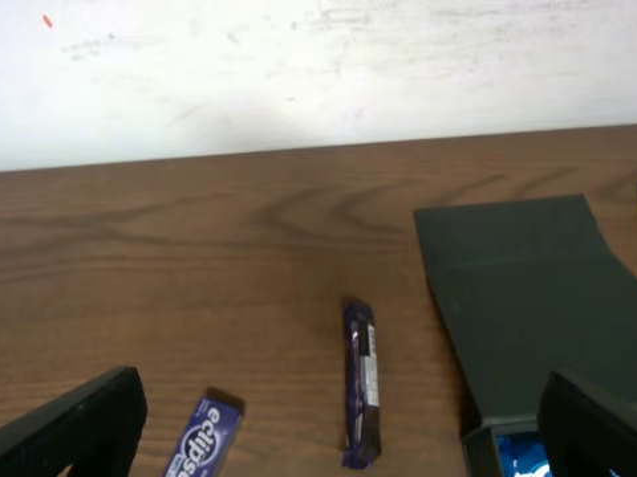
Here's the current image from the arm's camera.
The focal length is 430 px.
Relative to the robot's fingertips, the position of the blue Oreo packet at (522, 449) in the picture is lower.
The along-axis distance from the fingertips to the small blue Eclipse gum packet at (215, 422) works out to 0.19 m.
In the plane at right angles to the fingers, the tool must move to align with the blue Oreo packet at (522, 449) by 0.14 m to the right and 0.22 m down.
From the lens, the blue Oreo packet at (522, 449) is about 0.33 m away.
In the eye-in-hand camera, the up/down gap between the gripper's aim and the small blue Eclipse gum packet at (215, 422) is 0.23 m down.
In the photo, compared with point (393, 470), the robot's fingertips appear higher.
